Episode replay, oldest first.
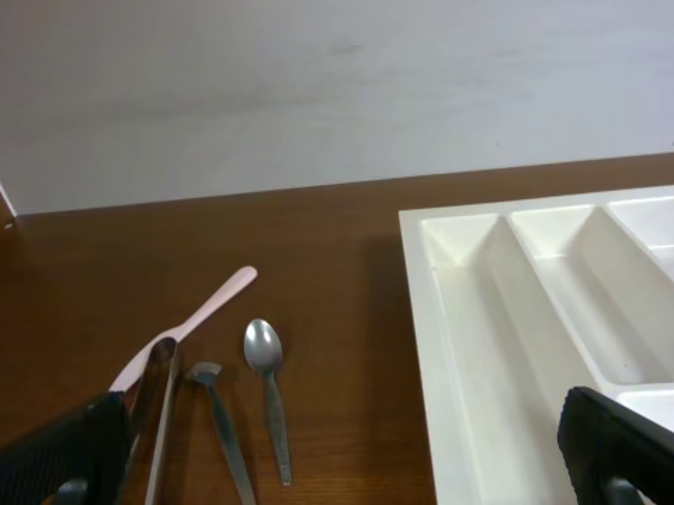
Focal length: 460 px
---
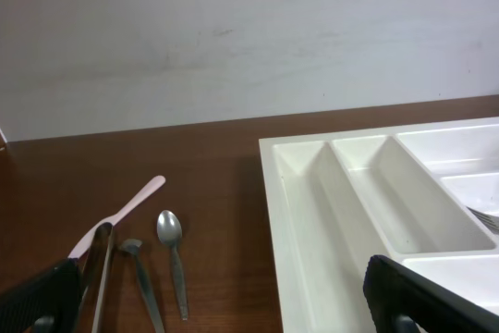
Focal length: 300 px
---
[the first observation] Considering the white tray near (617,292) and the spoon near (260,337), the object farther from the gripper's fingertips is the white tray.
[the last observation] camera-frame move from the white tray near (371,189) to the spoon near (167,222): 249 mm left, 33 mm down and 50 mm back
